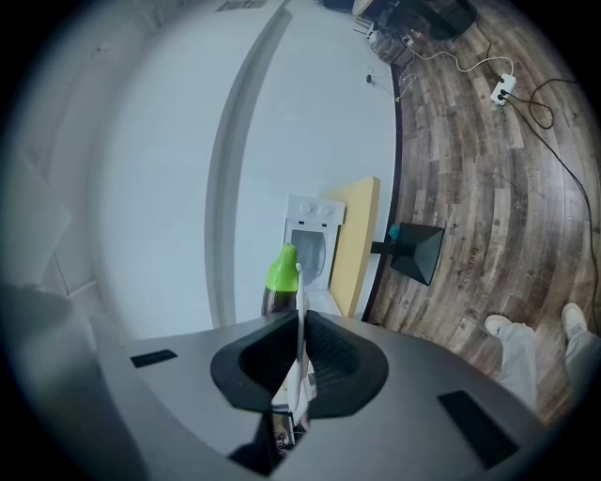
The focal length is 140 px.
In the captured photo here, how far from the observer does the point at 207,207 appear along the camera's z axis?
0.795 metres

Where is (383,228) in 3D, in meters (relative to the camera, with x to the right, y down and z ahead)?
(0.719, -0.095, 1.144)

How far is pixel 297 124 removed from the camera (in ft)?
2.921

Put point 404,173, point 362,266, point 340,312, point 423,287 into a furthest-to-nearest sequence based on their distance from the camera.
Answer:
point 404,173 > point 423,287 > point 340,312 > point 362,266

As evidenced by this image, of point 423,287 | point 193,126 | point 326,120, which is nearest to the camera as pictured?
point 193,126

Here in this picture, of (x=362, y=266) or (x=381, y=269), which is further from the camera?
(x=381, y=269)

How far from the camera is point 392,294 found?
3.559 ft

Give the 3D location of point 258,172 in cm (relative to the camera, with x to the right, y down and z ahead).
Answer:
(-30.4, -47.6, 93.0)

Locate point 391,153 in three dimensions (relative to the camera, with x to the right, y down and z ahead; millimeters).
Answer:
(795, -764, 1028)

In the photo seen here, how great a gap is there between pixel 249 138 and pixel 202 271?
3.280ft

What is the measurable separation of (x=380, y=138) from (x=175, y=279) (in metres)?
2.002

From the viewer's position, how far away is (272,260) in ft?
3.497

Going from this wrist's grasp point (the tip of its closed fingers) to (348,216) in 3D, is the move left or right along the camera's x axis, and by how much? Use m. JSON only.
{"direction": "right", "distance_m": 0.209}

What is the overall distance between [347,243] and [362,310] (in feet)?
3.678

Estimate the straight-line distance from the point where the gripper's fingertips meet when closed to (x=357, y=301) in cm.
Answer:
49.8

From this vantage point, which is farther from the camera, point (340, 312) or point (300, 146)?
point (300, 146)

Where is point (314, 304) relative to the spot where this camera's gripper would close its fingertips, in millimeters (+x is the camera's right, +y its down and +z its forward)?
(63, 239, 494)

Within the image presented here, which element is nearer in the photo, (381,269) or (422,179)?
(422,179)

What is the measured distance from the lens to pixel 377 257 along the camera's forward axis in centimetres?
121.4

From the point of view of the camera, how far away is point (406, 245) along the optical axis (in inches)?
37.96

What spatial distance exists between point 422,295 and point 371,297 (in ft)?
1.774

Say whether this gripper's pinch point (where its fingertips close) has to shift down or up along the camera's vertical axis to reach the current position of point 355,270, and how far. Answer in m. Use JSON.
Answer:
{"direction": "down", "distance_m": 0.061}

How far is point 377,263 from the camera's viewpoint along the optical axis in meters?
1.226

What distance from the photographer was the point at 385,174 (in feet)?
3.467

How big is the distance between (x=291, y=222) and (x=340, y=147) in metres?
0.816

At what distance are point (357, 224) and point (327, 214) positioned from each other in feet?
0.420

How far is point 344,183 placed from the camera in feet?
3.363
